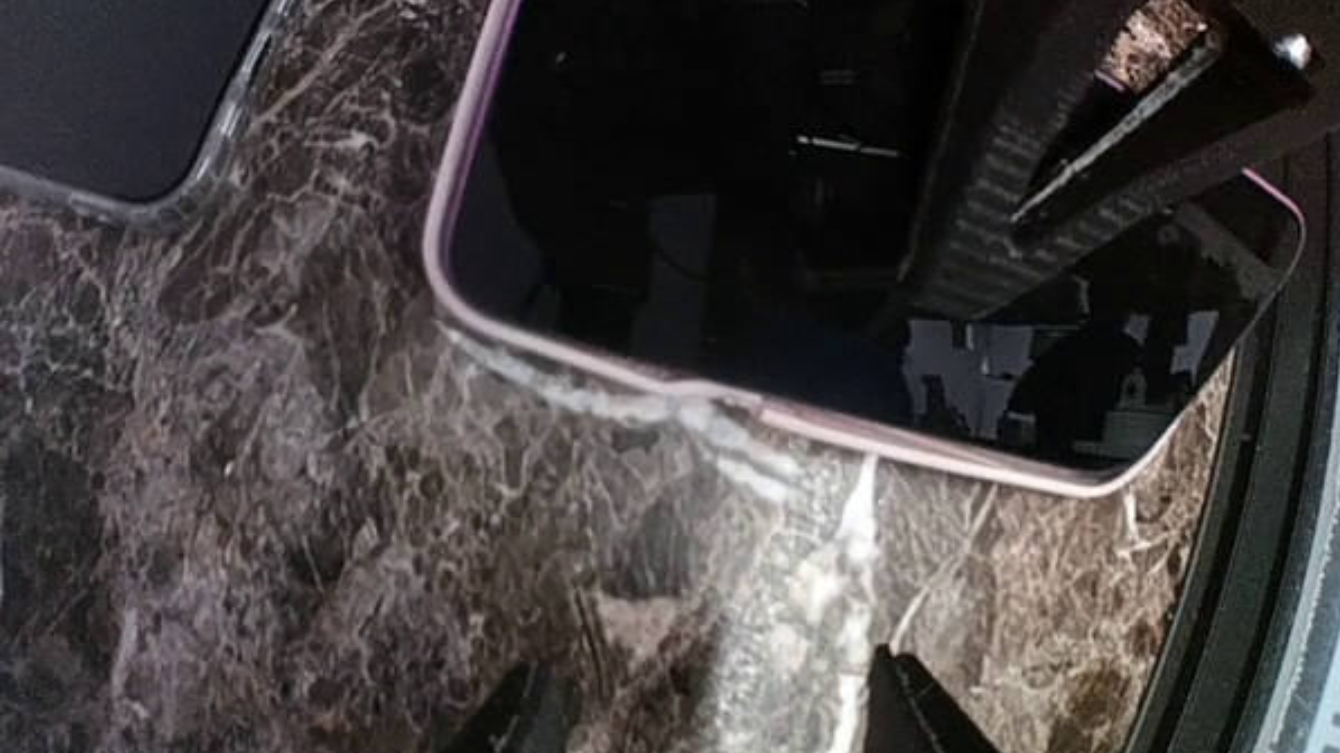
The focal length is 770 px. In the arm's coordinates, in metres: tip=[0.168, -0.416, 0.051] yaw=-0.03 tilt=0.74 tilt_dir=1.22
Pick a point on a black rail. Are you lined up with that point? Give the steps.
Black rail: pixel (1267, 599)
Spot straight below the gripper: (659, 647)
Error right in the picture ≈ 0.174 m
Error up in the picture ≈ -0.016 m, after correcting for the viewing angle (in raw pixels, the point is above the landing spot)
Picture right, in the arm's axes = (cos(yaw), sin(yaw)) = (cos(-0.03), sin(-0.03)) = (1.000, -0.030)
Picture up, in the arm's axes = (-sin(yaw), cos(yaw)) = (0.030, 1.000)
Move = error right * picture right + error up * picture up = 0.174 * (1.000, -0.030) + (-0.016) * (0.030, 1.000) = (0.174, -0.021) m
New position = tip + move = (0.168, -0.416) + (0.174, -0.021) = (0.342, -0.437) m
Distance to move = sqrt(0.174^2 + (-0.021)^2) = 0.175 m
Lined up (within 0.02 m)? 0.175 >= 0.02, so no
